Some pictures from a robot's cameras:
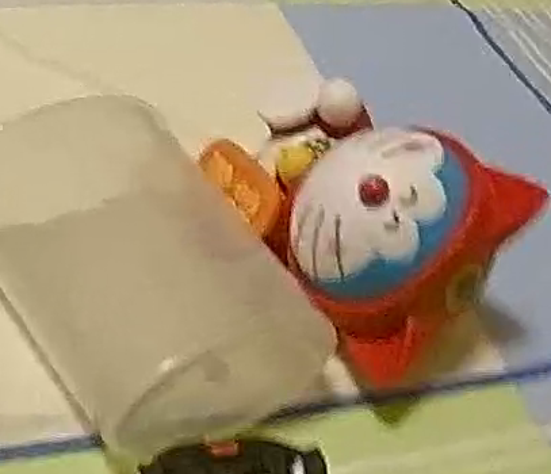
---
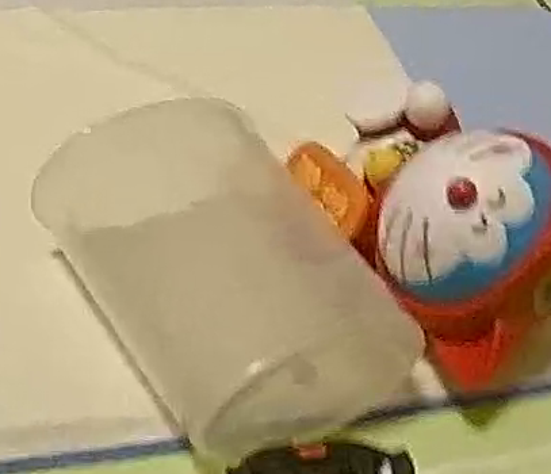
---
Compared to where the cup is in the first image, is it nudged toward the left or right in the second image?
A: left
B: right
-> B
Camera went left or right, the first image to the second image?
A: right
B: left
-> B
